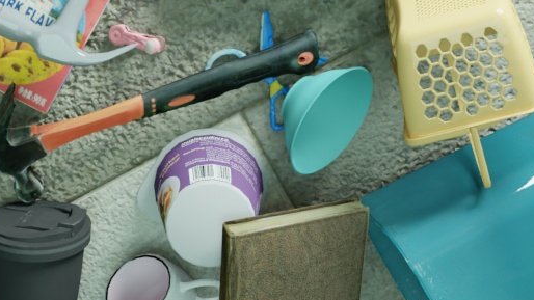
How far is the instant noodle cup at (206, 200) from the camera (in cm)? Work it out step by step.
Edges: (250, 146), (173, 249)
True span parallel to the image plane ≈ 12.6 cm
Span in the image = √((250 - 173)² + (249 - 146)²) = 129 px
Focal length ≈ 950 px
Distance = focal length × true span / span in the image = 950 × 12.6 / 129 = 92.8 cm
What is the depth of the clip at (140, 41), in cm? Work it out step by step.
Edges: (107, 32), (166, 46)
True span parallel to the image plane ≈ 6.0 cm
Span in the image = √((166 - 107)² + (46 - 32)²) = 61 px
Distance = focal length × true span / span in the image = 950 × 6.0 / 61 = 93.4 cm
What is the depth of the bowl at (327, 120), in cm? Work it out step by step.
Edges: (325, 71), (325, 167)
True span parallel to the image plane ≈ 9.6 cm
Span in the image = 167 - 71 = 96 px
Distance = focal length × true span / span in the image = 950 × 9.6 / 96 = 95.0 cm
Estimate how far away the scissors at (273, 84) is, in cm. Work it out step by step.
Edges: (205, 65), (285, 128)
True span parallel to the image plane ≈ 10.3 cm
Span in the image = √((285 - 205)² + (128 - 65)²) = 102 px
Distance = focal length × true span / span in the image = 950 × 10.3 / 102 = 95.9 cm
